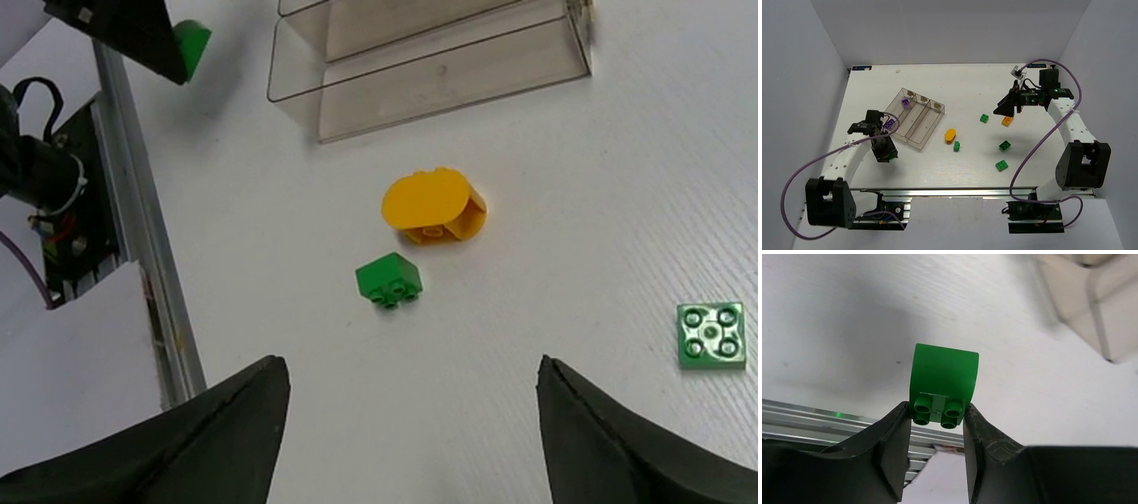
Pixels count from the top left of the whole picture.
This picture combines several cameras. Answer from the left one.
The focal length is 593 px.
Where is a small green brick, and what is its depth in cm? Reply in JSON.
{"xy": [389, 280], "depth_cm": 37.9}
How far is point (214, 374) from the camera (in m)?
0.464
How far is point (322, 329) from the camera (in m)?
0.430
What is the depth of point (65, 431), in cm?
51.6
